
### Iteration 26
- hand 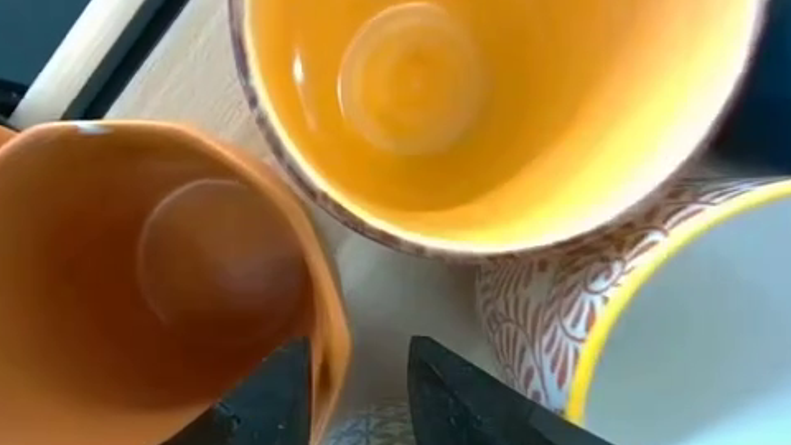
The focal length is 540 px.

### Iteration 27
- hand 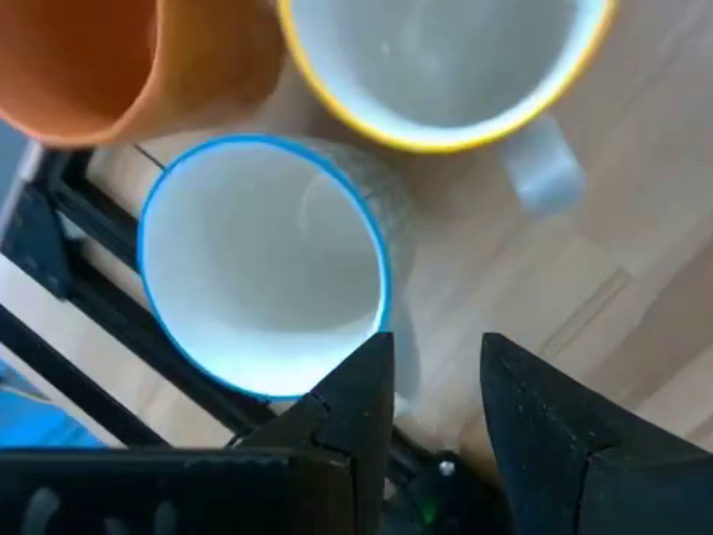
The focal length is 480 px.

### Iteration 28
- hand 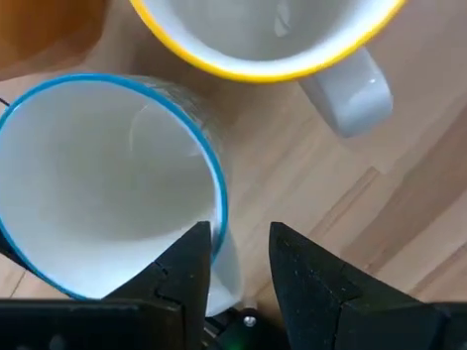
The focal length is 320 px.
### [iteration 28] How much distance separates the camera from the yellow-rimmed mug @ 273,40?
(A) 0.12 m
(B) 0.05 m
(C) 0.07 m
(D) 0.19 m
(D)

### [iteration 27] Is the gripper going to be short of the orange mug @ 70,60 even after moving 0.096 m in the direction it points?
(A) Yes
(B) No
(A)

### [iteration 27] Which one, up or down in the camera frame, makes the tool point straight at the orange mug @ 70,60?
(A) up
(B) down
(A)

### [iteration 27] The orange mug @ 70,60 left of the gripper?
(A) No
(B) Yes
(B)

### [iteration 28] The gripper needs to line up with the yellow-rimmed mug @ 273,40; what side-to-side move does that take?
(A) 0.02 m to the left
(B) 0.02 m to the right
(B)

